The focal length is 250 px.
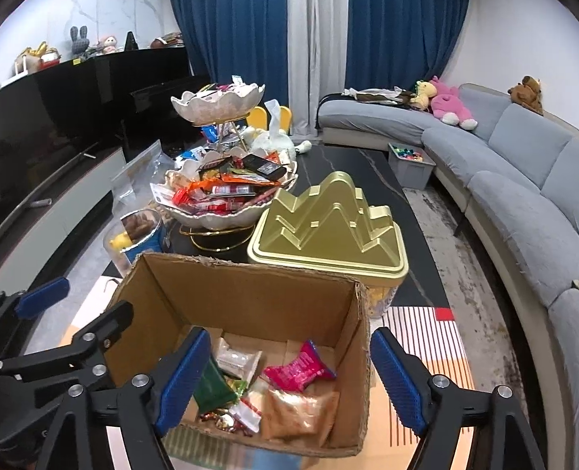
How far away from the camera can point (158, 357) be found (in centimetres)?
25.8

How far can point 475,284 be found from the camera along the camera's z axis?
2.861ft

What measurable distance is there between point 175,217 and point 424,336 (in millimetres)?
443

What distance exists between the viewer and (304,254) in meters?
0.299

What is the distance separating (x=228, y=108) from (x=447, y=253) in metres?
1.120

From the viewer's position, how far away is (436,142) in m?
1.280

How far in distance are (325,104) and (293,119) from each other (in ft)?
2.224

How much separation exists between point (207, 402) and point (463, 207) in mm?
1332

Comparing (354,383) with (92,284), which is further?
(92,284)

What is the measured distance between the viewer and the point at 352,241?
285mm

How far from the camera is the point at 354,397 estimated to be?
0.159 metres

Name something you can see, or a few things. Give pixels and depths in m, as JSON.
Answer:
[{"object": "pink packet", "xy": [298, 370], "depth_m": 0.246}, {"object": "green packet", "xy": [212, 388], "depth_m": 0.236}, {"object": "tan biscuit packet", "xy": [301, 410], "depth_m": 0.210}, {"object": "open cardboard box", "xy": [246, 293], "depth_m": 0.251}, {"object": "gold mountain-shaped tin", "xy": [331, 228], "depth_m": 0.284}]

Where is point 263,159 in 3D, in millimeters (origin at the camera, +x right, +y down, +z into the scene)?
(-55, -160, 506)

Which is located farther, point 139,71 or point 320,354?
point 139,71

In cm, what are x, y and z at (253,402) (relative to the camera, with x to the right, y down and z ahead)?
(-4.2, 19.0, 23.6)

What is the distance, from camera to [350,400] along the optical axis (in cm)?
16.6

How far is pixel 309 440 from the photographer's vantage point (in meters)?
0.197

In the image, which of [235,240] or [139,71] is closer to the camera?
[235,240]
